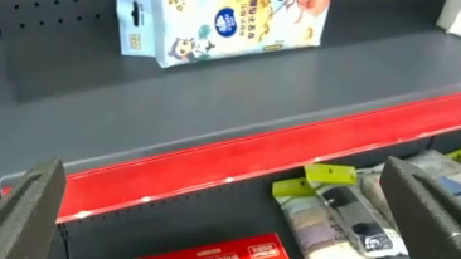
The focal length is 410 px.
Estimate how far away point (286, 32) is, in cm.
48.6
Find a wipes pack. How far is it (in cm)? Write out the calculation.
Position in the image: (210, 6)
Edge pixels: (117, 11), (326, 11)
Apparent size = 326 - 117 = 209 px
Physical size ≈ 24.3 cm
Depth = focal length × physical size / apparent size = 410 × 24.3 / 209 = 47.7 cm
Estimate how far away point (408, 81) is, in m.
0.45
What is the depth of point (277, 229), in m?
0.84
